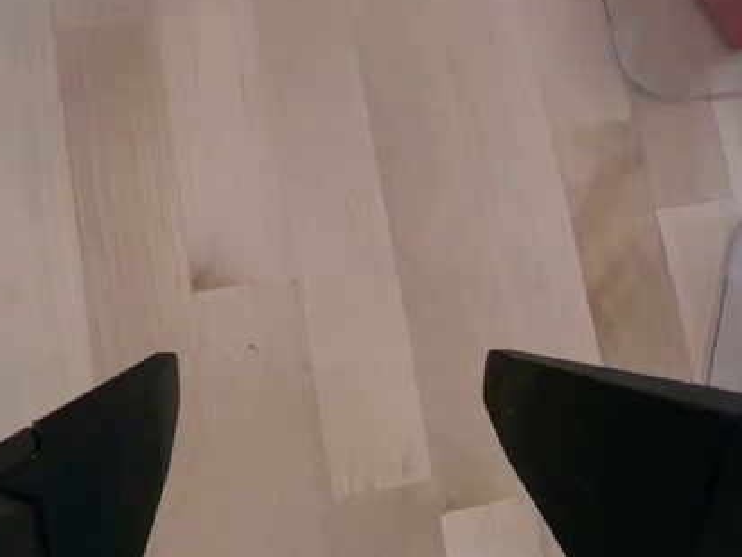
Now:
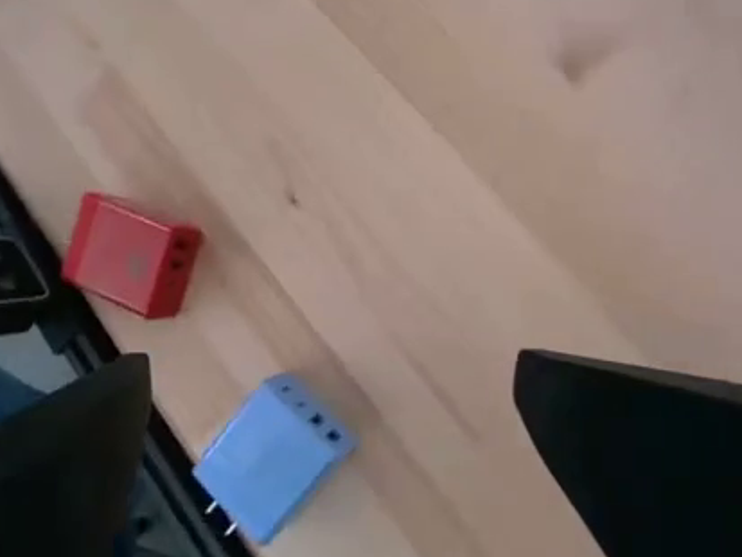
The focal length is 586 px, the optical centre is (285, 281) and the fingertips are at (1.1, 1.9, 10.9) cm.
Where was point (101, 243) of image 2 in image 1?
out of view
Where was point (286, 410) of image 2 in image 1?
out of view
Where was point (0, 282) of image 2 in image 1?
out of view
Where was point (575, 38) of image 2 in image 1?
[222, 255]
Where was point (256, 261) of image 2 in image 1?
out of view
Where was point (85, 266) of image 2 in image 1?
out of view
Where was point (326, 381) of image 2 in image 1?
out of view
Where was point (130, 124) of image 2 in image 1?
out of view
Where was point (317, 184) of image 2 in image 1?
out of view
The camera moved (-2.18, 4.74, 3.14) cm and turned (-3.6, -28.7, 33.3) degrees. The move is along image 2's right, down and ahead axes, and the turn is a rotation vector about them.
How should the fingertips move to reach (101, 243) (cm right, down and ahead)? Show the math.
In image 1: out of view, so can't triangulate
Estimated depth ~ 27.7 cm
Right of the camera = (x - centre x) * depth / focal length = (101 - 285) * 27.7 / 586 = -8.7 cm
Down from the camera = (y - centre y) * depth / focal length = (243 - 281) * 27.7 / 586 = -1.8 cm
Offset = (right, down, depth) - fingertips = (-8.7, -1.8, 27.7) - (1.1, 1.9, 10.9) = (-9.8, -3.7, 16.8) cm
Between the fingers? no
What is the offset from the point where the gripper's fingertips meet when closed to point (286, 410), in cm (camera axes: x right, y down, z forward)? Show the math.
In image 1: out of view, so can't triangulate
Estimated depth ~ 24.0 cm
Right of the camera = (x - centre x) * depth / focal length = (286 - 285) * 24.0 / 586 = 0.0 cm
Down from the camera = (y - centre y) * depth / focal length = (410 - 281) * 24.0 / 586 = 5.3 cm
Offset = (right, down, depth) - fingertips = (0.0, 5.3, 24.0) - (1.1, 1.9, 10.9) = (-1.1, 3.4, 13.1) cm
Between the fingers? no
